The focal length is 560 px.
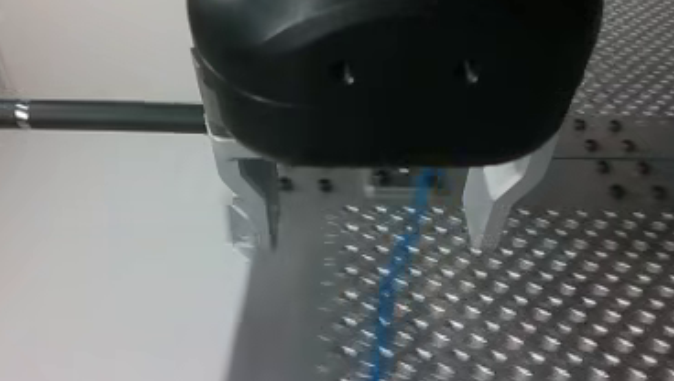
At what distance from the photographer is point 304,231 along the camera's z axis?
37.2 centimetres

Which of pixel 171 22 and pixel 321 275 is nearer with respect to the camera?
pixel 321 275

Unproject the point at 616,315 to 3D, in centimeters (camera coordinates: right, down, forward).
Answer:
(16.1, 7.2, 32.0)

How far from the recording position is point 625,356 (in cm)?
29.7

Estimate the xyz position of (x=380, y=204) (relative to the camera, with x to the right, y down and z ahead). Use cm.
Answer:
(3.1, 1.0, 39.6)

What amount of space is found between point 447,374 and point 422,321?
36 millimetres

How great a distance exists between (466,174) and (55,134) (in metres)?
0.376

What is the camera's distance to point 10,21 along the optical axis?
5.333ft

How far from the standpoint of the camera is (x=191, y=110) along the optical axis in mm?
548

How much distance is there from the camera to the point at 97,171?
0.474 metres

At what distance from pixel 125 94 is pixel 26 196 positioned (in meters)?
1.443

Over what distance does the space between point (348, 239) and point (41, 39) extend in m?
1.640

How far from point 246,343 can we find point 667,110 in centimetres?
42.6

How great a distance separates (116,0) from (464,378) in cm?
161.8

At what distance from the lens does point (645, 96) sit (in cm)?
52.3

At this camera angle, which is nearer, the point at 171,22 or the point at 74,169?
the point at 74,169

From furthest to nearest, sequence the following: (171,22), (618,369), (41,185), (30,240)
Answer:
1. (171,22)
2. (41,185)
3. (30,240)
4. (618,369)

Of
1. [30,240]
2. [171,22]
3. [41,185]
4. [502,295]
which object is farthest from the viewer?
[171,22]

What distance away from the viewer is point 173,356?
12.61 inches

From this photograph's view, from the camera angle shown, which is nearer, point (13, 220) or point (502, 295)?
point (502, 295)

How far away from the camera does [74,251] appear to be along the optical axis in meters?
0.391

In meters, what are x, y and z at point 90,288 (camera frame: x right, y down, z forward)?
(-0.161, 0.064, 0.363)

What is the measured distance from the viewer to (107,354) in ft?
1.053
